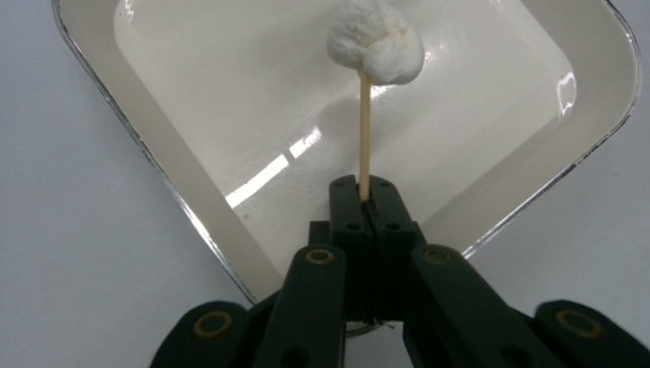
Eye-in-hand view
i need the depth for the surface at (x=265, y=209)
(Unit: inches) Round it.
Roughly 4 inches.
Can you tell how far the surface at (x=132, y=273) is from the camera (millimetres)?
Roughly 109 millimetres from the viewpoint.
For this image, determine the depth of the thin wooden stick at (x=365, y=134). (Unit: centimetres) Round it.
The thin wooden stick at (x=365, y=134) sits about 9 centimetres away.
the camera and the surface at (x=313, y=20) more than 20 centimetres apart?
no
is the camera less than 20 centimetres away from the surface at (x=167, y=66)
yes
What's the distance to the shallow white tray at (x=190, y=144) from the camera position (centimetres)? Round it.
The camera is 11 centimetres from the shallow white tray at (x=190, y=144).
